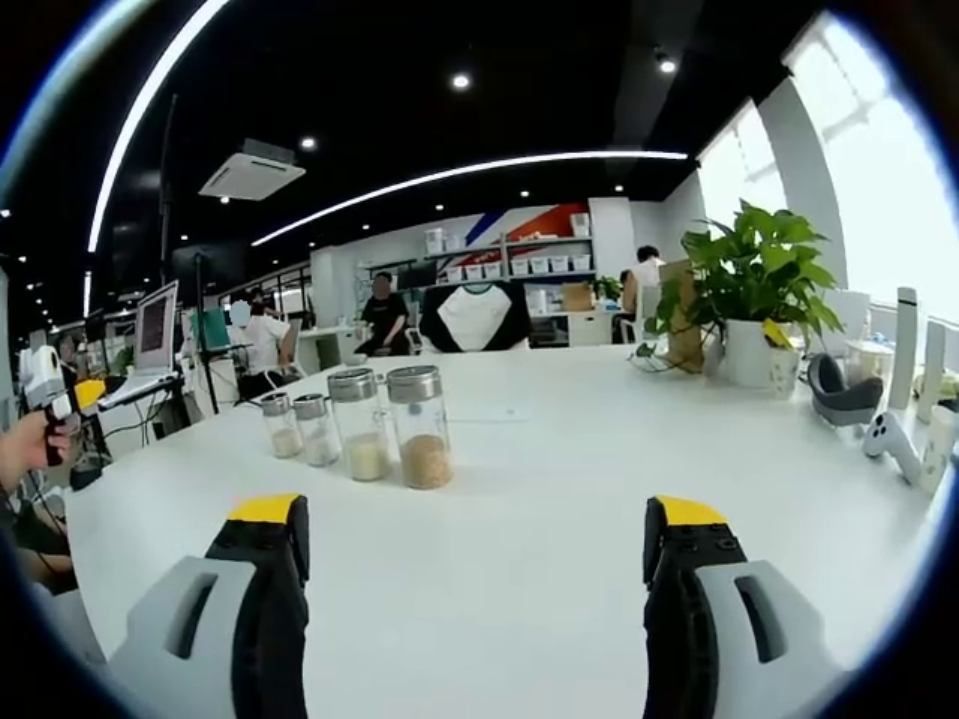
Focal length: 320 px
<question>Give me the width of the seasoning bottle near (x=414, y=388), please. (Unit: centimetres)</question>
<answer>5.1</answer>
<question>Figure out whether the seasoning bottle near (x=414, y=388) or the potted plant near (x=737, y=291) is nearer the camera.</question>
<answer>seasoning bottle</answer>
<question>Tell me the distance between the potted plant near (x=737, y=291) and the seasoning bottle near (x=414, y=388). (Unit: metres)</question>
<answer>0.587</answer>
